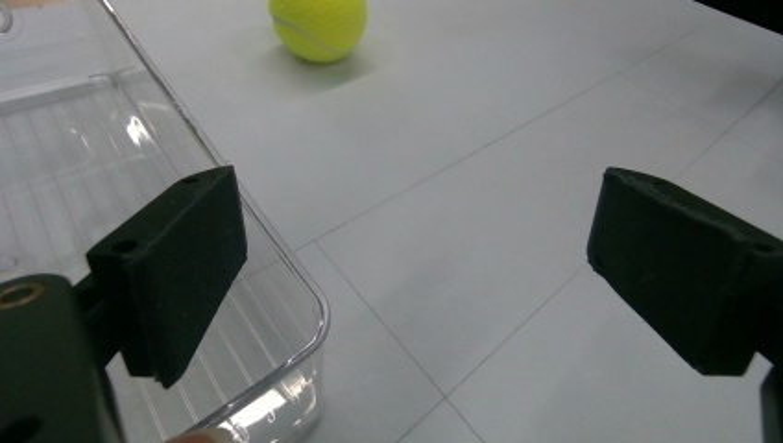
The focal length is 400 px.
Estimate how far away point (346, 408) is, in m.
0.146
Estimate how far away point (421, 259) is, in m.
0.194
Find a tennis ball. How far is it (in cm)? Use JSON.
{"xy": [318, 24], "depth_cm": 25.3}
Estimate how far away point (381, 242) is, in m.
0.197
